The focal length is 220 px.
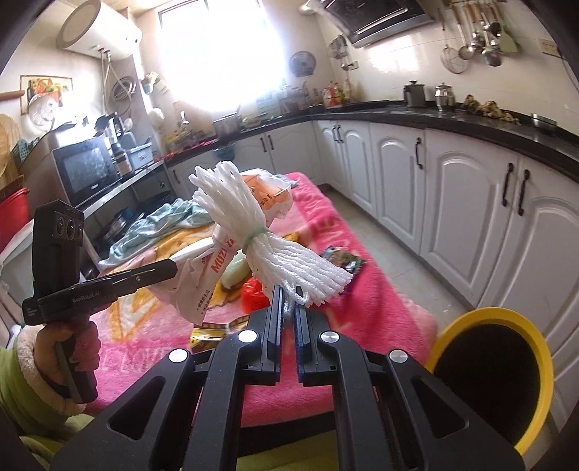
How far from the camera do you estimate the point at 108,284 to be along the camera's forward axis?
12.9cm

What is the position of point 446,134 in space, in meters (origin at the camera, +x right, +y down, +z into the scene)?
(0.519, -0.339, 0.526)

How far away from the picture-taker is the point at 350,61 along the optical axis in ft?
5.041

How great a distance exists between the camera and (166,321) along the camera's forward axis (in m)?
0.341

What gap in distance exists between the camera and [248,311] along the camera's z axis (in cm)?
29.5

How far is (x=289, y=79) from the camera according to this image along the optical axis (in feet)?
6.210

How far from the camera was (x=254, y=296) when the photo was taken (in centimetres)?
28.0

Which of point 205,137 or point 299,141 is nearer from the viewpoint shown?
point 299,141

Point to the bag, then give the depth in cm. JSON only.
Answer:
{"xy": [206, 275], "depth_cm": 19.7}

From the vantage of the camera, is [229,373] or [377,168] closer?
[229,373]

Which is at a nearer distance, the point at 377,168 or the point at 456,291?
the point at 456,291

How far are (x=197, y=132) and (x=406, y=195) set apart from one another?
196.2cm

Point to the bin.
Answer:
(496, 370)

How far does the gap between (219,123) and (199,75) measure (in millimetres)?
795

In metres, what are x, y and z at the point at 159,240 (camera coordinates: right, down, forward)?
(-0.424, 0.006, 0.647)

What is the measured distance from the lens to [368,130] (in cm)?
99.1

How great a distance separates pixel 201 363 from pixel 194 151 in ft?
6.031

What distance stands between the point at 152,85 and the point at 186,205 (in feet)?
6.266

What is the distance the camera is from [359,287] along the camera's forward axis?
11.93 inches
